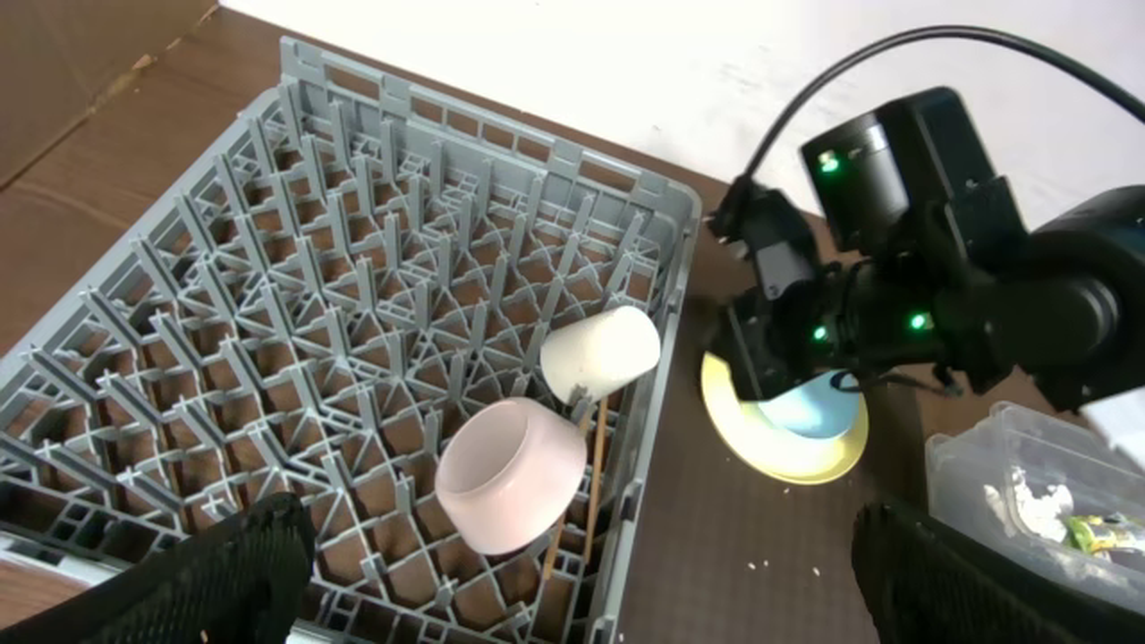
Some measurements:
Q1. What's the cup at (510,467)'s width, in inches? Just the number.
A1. 4.2

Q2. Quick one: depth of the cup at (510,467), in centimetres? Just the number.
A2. 39.5

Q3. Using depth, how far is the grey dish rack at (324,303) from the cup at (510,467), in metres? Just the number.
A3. 0.272

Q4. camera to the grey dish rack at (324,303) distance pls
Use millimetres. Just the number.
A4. 547

